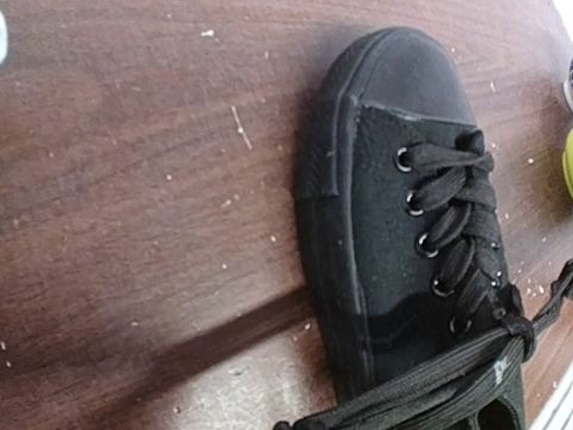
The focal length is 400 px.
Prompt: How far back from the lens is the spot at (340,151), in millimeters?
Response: 143 mm

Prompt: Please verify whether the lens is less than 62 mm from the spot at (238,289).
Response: no

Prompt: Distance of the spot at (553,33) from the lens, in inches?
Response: 16 in

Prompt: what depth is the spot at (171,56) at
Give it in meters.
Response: 0.14 m

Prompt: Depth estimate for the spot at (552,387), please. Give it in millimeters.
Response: 250 mm

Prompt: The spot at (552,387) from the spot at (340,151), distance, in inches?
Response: 11 in

